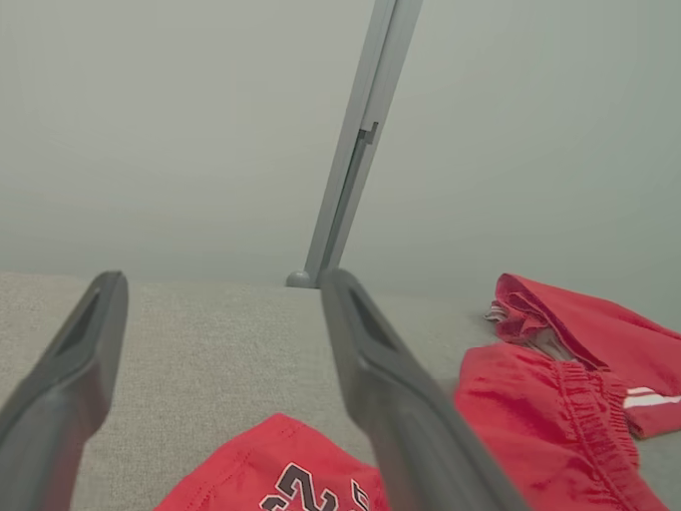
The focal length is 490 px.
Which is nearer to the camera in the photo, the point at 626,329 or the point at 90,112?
the point at 626,329

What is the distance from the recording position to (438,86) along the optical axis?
770 millimetres

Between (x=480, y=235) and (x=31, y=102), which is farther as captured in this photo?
(x=480, y=235)

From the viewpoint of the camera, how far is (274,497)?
9.84 inches

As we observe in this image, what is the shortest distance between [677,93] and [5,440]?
110.4cm

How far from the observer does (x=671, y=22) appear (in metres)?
0.858

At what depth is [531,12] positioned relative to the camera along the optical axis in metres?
0.767

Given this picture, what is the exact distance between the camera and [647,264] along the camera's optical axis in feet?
3.674

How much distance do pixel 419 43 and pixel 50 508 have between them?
76.5cm

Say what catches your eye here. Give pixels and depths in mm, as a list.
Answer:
- garment (237, 497): 242 mm

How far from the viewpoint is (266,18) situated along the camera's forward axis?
0.627 m

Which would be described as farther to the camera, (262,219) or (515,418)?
(262,219)

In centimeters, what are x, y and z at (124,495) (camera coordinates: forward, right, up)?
(23.8, -11.1, -12.6)

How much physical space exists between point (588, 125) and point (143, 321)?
81.4 cm

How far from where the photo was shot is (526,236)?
974 mm

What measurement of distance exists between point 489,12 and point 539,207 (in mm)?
361

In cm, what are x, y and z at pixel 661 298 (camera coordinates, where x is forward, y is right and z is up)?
(119.0, 67.9, -9.3)

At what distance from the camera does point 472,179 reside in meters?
0.871
